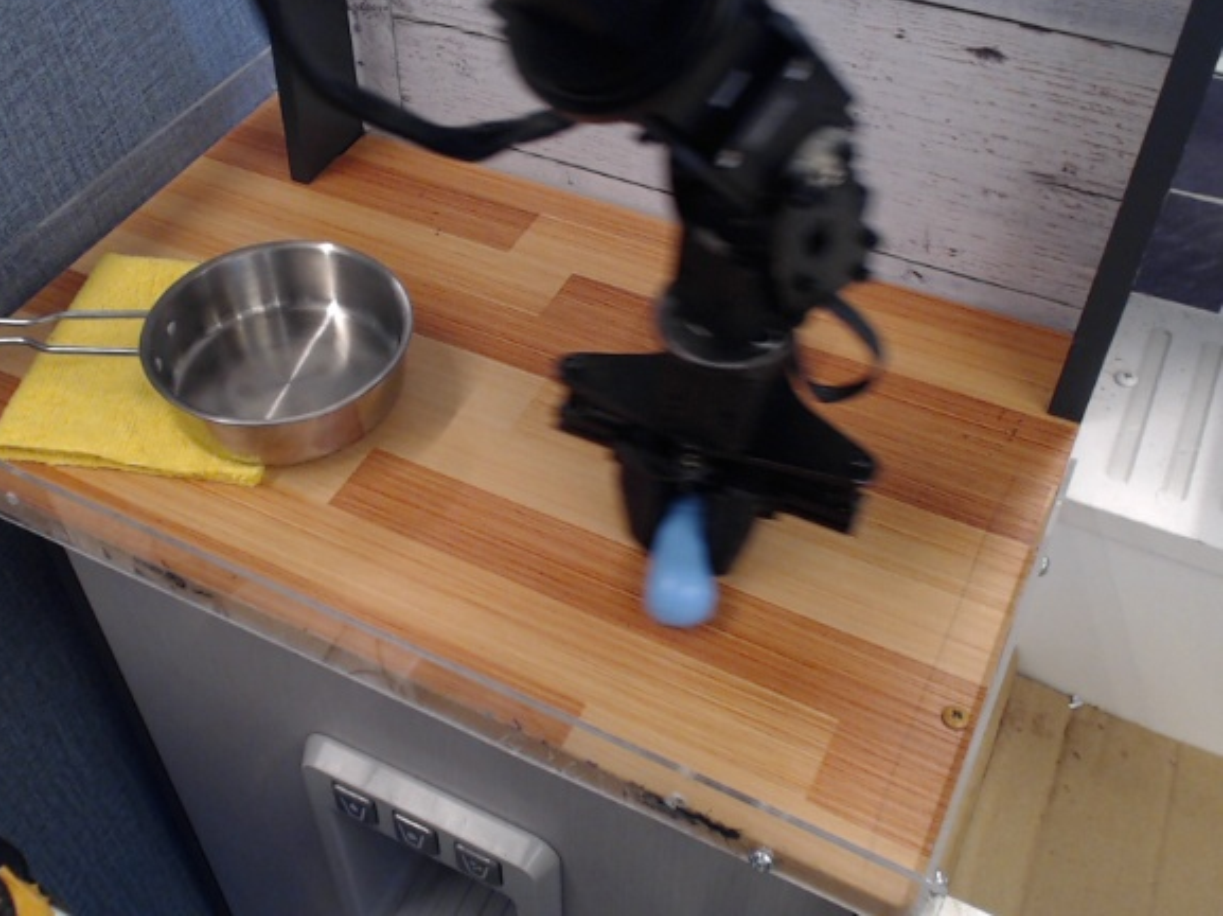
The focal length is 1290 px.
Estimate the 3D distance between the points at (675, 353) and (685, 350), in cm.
0.5
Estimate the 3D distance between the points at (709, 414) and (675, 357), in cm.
2.3
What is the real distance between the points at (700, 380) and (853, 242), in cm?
6.1
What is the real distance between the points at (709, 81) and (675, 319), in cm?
13.2
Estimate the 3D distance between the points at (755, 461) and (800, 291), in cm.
7.2
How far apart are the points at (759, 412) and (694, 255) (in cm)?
6.6
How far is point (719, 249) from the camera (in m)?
0.333
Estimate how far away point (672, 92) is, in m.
0.232
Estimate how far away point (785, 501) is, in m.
0.402
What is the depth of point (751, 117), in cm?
27.2
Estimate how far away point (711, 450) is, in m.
0.387
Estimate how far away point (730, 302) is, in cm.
34.1
